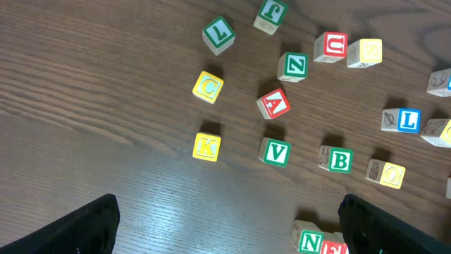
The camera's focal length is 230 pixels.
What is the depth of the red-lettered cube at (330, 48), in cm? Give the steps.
Actual size: about 3.8 cm
Edge pixels: (330, 32), (330, 62)
Size in pixels = 62 - 32 = 30 px
Depth = focal length * actual size / size in pixels = 230 * 3.8 / 30 = 29.1 cm
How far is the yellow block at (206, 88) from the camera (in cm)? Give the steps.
Actual size: about 3.1 cm
Edge pixels: (202, 99), (213, 75)
Size in pixels = sqrt((213 - 202)^2 + (99 - 75)^2) = 26 px
Depth = focal length * actual size / size in pixels = 230 * 3.1 / 26 = 27.4 cm
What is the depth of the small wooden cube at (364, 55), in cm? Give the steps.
Actual size: about 3.5 cm
Edge pixels: (364, 39), (364, 67)
Size in pixels = 67 - 39 = 28 px
Depth = focal length * actual size / size in pixels = 230 * 3.5 / 28 = 28.8 cm
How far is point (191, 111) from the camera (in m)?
0.305
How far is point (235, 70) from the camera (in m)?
0.308
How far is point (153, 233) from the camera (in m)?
0.305
